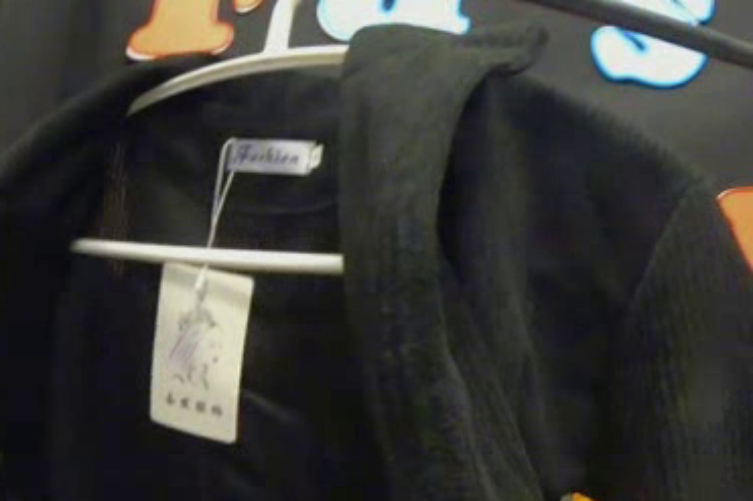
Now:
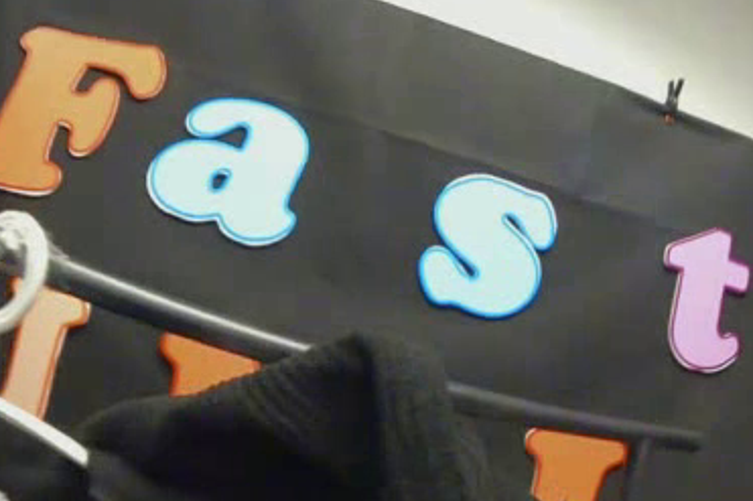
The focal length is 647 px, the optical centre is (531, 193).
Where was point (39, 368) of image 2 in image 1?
hidden
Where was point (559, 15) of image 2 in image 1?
out of view
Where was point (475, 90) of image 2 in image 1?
out of view
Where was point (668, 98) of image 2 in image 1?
out of view
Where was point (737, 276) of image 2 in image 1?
out of view
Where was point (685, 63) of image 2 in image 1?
out of view
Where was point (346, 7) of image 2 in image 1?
out of view
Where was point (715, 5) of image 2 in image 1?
out of view
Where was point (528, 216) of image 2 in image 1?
out of view
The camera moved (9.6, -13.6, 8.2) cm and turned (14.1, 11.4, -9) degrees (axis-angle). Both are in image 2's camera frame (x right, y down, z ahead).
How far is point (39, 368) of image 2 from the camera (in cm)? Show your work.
Same point in image 1: hidden, so can't triangulate
Depth ≈ 71.4 cm
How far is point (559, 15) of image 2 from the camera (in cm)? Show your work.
Same point in image 1: out of view, so can't triangulate
Depth ≈ 189.1 cm
